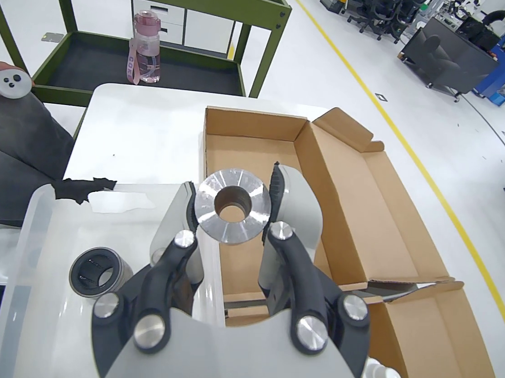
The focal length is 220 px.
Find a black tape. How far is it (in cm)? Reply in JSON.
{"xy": [81, 187], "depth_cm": 24.0}
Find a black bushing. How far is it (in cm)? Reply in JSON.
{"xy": [99, 271], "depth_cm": 27.2}
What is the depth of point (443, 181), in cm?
163.8
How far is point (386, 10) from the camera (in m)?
2.982
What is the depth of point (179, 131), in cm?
44.3
